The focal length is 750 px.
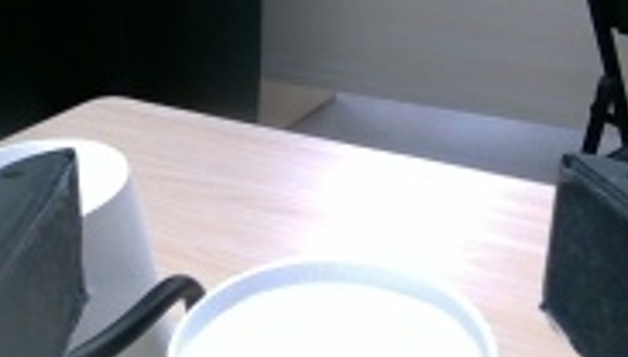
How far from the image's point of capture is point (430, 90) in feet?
5.67

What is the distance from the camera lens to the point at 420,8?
1.66m

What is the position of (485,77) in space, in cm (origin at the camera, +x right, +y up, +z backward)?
(36.7, 22.0, -164.5)

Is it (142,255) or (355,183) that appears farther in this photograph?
(355,183)

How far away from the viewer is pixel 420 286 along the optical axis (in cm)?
15.3

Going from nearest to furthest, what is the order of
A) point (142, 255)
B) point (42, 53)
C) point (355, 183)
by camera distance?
point (142, 255) → point (355, 183) → point (42, 53)

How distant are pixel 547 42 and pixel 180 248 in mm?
1282

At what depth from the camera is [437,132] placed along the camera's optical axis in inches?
66.00

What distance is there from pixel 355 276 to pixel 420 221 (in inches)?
12.22

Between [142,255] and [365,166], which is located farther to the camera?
[365,166]

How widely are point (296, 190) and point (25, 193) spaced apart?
41.4 centimetres

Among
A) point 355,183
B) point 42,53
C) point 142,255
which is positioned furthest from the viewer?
point 42,53

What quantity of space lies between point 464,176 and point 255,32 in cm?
102.5

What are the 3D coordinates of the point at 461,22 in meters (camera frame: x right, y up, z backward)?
(0.314, 0.337, -1.627)

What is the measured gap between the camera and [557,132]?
1650 mm

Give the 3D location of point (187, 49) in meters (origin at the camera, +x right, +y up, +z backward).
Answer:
(-0.279, 0.282, -1.605)

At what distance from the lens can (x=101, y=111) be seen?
0.64 m

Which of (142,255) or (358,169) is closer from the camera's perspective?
(142,255)

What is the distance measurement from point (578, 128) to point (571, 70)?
0.411 feet

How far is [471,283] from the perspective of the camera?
40.5cm

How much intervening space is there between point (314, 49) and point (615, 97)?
0.89m

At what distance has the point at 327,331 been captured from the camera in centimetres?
14.6

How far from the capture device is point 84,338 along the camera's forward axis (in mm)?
177
